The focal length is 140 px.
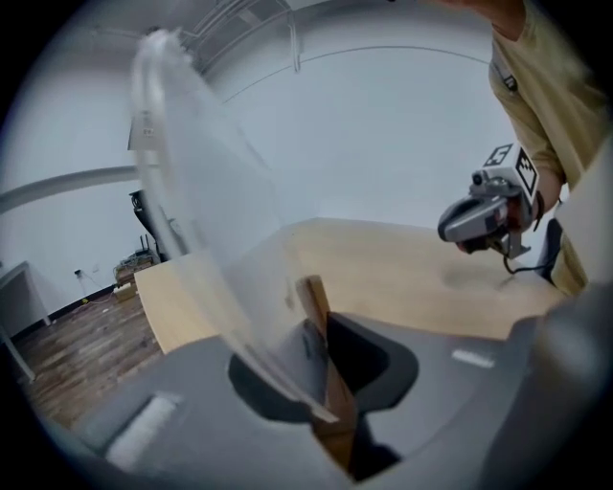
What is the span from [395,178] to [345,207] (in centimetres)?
36.4

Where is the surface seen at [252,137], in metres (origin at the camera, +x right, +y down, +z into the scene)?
(-0.540, -0.952, 1.092)

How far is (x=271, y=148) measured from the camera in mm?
1049

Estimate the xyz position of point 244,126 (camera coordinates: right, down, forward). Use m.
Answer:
(-0.642, -1.104, 1.095)

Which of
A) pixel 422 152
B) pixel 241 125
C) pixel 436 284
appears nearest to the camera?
pixel 436 284

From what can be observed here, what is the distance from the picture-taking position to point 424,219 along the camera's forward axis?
748 mm

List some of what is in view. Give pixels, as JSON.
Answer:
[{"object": "clear sheet", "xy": [191, 211]}]

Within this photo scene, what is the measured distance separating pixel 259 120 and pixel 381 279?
1.513 m

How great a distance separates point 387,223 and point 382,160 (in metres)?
0.396

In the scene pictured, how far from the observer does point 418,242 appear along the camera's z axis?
56.4 centimetres

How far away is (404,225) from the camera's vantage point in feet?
2.599

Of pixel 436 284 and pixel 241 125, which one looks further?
pixel 241 125

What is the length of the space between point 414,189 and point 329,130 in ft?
2.214

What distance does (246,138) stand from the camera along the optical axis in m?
1.118

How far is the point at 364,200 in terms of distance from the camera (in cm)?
87.9

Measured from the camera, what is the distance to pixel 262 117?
100.0cm

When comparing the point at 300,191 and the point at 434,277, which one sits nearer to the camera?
the point at 434,277

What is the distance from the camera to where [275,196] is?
1146 millimetres
